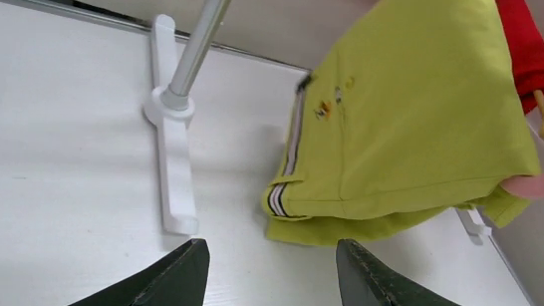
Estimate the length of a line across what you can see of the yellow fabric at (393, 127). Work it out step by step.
True size ≈ 24.4 cm
Edge pixels: (379, 1), (405, 228)
Size in pixels = sqrt((405 - 379)^2 + (228 - 1)^2) = 228 px
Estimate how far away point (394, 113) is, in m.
0.361
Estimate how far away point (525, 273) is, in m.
0.696
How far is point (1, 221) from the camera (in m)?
0.332
